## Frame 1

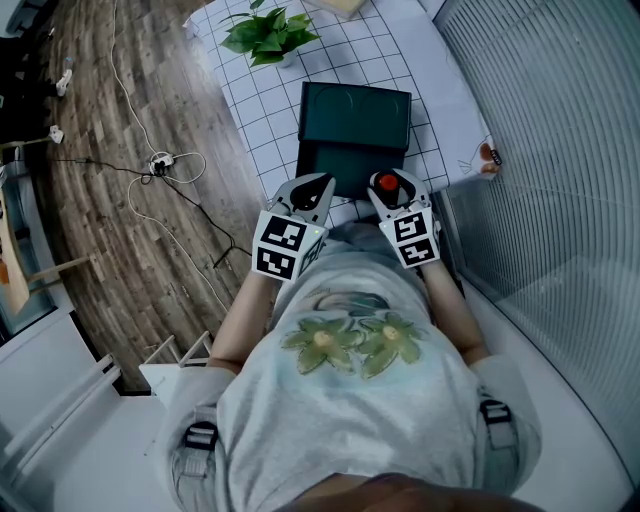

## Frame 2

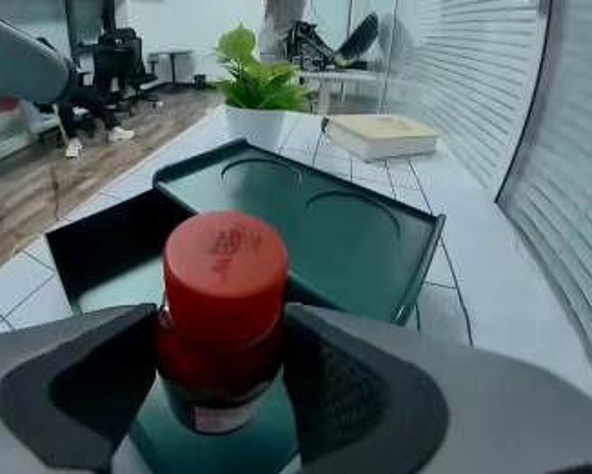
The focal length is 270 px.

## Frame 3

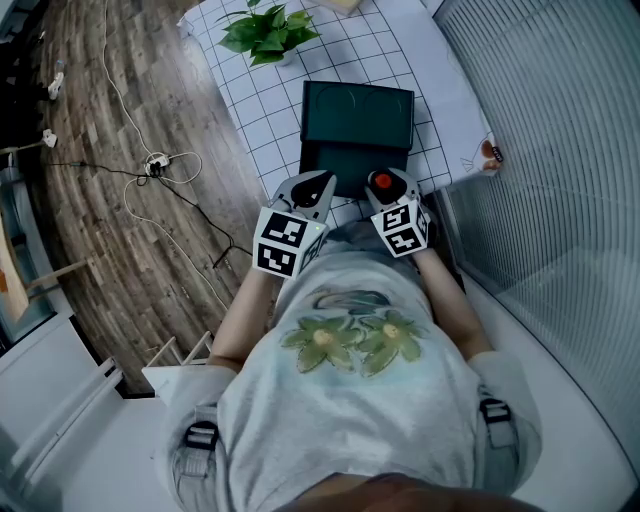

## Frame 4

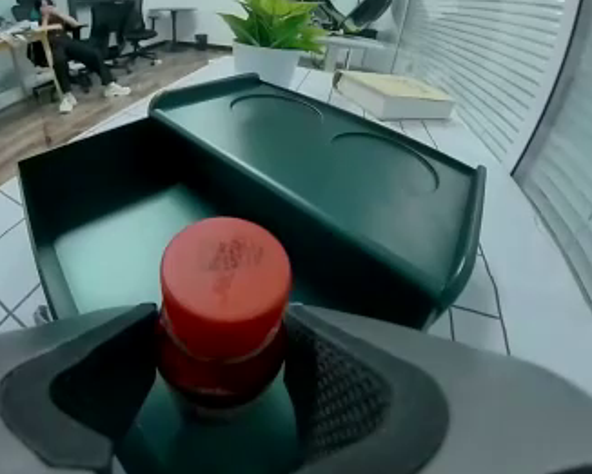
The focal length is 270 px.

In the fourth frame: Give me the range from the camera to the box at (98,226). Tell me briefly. Maybe 17.2 cm.
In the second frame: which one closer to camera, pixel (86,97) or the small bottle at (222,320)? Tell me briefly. Pretty sure it's the small bottle at (222,320).
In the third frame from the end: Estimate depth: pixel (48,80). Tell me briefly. I'd estimate 7.0 cm.
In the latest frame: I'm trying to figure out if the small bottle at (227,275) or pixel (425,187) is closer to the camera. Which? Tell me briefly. It's the small bottle at (227,275).
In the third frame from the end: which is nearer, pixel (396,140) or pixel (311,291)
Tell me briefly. Pixel (311,291) is nearer.
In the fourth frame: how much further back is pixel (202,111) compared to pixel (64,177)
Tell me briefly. By about 4.6 cm.
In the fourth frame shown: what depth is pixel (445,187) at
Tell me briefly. Roughly 19.1 cm.
